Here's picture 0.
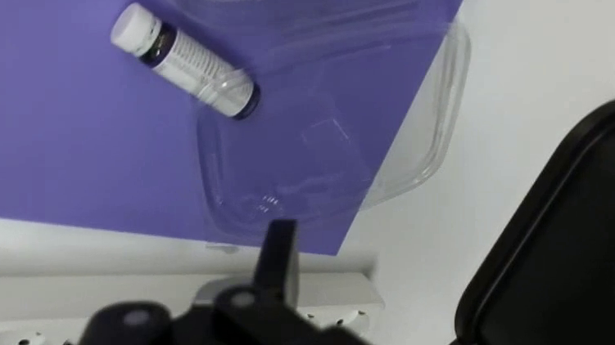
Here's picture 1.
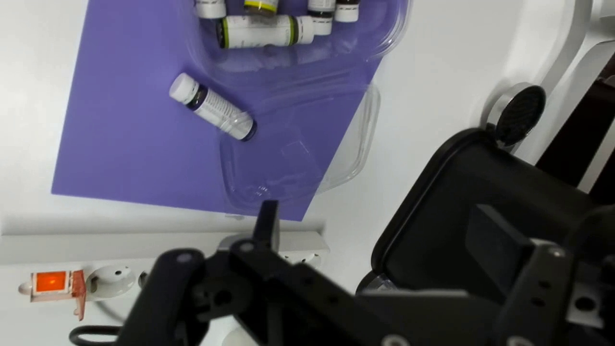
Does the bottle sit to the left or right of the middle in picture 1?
left

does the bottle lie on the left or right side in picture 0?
left

